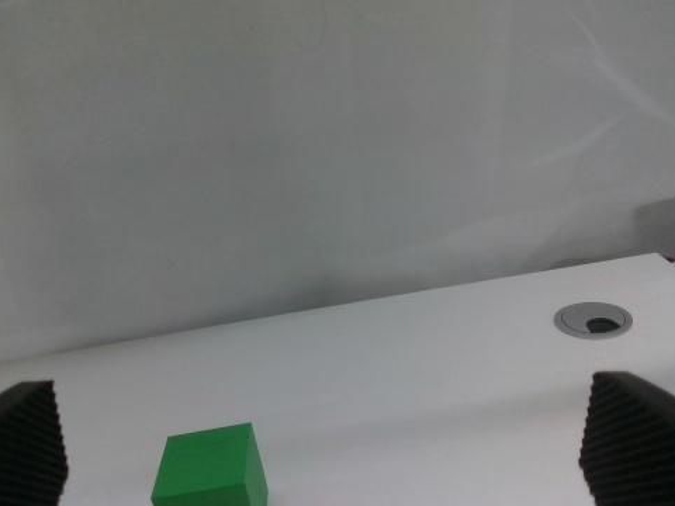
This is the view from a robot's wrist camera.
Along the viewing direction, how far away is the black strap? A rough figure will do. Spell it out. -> Not in view.
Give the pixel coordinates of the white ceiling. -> No white ceiling in this image.
